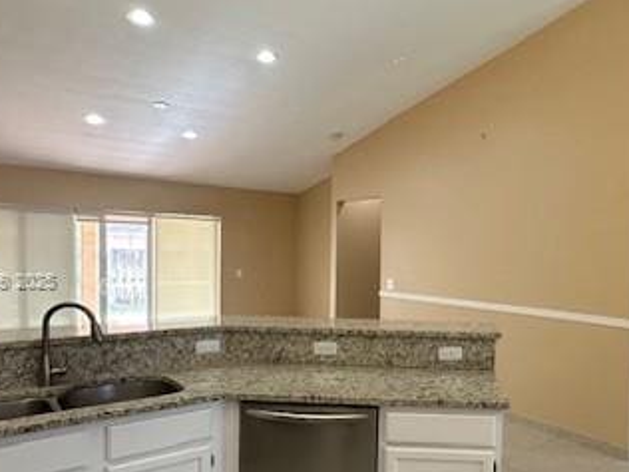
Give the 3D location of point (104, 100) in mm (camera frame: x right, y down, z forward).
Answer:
(-1743, -1139, 5276)

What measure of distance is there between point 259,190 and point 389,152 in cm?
331

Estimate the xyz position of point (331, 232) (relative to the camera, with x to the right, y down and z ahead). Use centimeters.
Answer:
(31, -2, 773)

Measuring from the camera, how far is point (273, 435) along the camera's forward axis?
86.8 inches

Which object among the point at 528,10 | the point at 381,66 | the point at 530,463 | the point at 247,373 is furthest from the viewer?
the point at 381,66

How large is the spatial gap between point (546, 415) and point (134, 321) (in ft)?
10.0

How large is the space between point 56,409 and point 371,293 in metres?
5.59

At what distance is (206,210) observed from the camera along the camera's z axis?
332 inches

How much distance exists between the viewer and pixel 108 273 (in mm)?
7864

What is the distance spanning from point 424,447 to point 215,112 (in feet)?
13.8

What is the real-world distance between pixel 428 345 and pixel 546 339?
6.26ft

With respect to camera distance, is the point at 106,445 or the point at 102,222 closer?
the point at 106,445

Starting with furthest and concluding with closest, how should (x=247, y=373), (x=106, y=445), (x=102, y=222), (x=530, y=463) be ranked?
(x=102, y=222)
(x=530, y=463)
(x=247, y=373)
(x=106, y=445)

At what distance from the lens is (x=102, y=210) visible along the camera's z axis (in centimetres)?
780

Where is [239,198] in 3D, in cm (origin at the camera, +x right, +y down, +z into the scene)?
(-103, -53, 869)

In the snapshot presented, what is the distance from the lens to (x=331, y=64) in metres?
4.56

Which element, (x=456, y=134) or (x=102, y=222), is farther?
(x=102, y=222)

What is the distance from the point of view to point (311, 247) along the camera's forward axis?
8.73 meters

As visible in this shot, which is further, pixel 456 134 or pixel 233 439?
pixel 456 134

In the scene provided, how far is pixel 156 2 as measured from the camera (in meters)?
3.76

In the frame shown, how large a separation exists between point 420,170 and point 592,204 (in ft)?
6.72

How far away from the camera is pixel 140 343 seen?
2.60 metres

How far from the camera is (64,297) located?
25.4 feet
